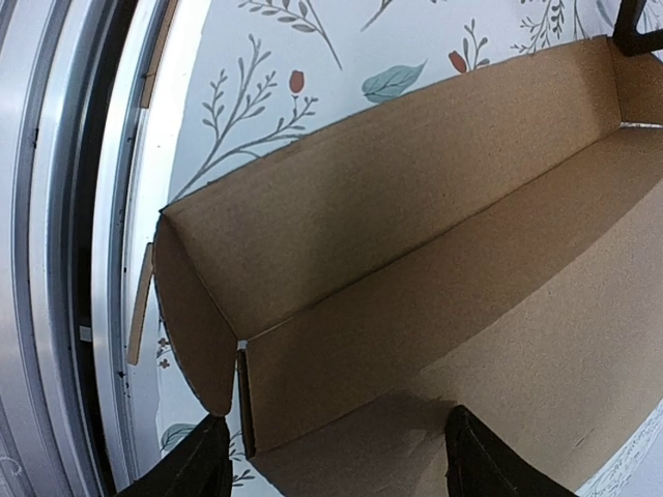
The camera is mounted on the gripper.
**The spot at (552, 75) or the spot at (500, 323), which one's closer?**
The spot at (500, 323).

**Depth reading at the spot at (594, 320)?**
About 9.4 cm.

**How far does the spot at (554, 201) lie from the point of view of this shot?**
About 12.2 cm.

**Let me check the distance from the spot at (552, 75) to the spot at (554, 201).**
About 7.2 cm.

